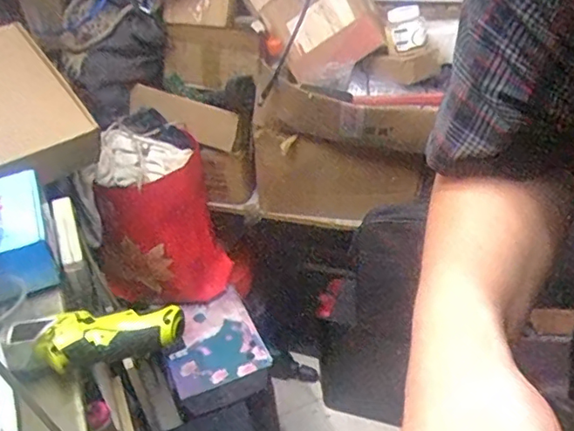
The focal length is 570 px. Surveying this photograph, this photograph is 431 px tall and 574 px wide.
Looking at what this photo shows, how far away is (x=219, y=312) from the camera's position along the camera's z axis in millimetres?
1363

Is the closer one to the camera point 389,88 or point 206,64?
point 389,88

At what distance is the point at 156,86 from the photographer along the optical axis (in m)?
1.432

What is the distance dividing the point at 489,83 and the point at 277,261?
1.360 meters

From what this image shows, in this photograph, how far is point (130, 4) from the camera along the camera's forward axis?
1492mm

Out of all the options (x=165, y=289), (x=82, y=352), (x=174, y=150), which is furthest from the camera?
(x=165, y=289)

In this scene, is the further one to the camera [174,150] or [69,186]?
[174,150]

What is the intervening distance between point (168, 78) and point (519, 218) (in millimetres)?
1192

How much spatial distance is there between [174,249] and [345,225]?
1.339 feet

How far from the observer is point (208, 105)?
4.396ft

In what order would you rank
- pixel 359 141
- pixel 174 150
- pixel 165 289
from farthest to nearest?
pixel 165 289 > pixel 174 150 > pixel 359 141

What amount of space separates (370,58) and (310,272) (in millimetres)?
810

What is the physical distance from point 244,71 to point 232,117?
0.371 ft

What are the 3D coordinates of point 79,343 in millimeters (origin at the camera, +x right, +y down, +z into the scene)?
(-204, 126, 556)

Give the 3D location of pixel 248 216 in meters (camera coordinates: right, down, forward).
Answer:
(-0.101, 0.003, 1.474)

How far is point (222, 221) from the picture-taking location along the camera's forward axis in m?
1.438

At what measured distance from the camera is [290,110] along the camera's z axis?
113.6cm

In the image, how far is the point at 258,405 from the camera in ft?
3.779

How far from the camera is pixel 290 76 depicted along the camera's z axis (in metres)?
1.106

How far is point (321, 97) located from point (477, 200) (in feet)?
2.451

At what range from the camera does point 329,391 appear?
1.690 meters

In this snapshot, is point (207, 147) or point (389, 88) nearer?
point (389, 88)

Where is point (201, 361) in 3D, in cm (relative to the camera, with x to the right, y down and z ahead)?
(-18.8, 31.9, 123.5)
